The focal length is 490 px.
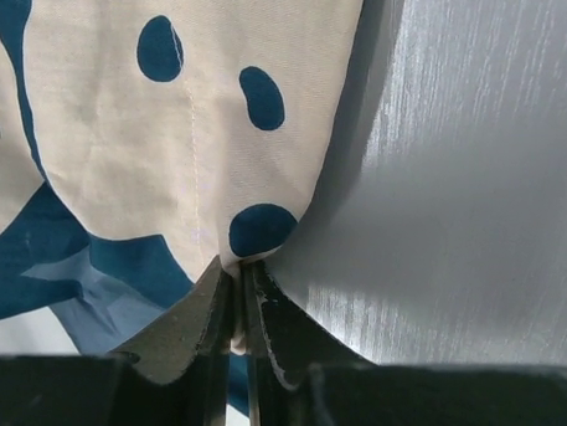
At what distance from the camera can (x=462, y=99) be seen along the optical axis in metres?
0.084

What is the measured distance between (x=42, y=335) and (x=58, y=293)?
178mm

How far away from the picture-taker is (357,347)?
0.130 meters

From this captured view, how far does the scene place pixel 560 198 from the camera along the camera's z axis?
0.082 m

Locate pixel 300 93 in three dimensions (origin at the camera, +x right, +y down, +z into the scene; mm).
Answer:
(4, -25, 102)

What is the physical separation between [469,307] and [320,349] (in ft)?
0.131

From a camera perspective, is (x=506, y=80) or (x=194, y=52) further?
(x=194, y=52)

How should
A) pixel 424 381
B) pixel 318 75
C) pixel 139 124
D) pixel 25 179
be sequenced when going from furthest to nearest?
pixel 25 179
pixel 139 124
pixel 318 75
pixel 424 381

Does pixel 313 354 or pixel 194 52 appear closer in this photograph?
pixel 313 354

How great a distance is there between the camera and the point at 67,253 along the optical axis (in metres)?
0.201

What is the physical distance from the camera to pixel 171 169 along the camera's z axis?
0.447 feet

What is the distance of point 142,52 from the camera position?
0.410 feet

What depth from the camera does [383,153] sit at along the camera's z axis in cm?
9.8

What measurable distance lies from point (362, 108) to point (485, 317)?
0.049 metres

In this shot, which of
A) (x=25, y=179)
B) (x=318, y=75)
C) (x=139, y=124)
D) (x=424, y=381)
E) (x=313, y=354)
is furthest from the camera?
(x=25, y=179)

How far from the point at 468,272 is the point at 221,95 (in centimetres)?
6.5

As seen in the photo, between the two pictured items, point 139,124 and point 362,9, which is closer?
point 362,9

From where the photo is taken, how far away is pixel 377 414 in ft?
0.107

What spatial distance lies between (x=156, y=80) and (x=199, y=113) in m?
0.018

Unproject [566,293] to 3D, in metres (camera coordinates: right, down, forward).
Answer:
(0.049, 0.014, 0.089)

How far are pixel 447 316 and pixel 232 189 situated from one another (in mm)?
57

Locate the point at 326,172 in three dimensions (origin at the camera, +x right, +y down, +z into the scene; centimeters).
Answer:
(1.0, -0.9, 11.0)

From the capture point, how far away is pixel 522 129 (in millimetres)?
80
